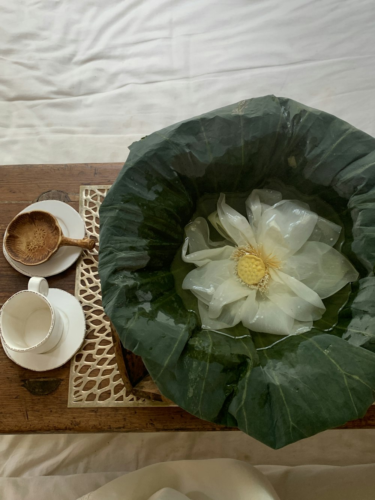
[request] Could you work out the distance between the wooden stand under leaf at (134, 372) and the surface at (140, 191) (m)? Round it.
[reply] It comes to 0.25 metres.
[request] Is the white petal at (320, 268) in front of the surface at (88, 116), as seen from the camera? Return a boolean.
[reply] true
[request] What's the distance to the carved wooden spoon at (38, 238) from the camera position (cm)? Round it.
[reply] Around 80 centimetres.
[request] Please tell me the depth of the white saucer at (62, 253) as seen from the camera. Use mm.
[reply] 800 millimetres or so.
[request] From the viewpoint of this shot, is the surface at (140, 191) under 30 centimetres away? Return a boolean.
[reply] false
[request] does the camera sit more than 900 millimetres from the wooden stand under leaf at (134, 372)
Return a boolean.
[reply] false
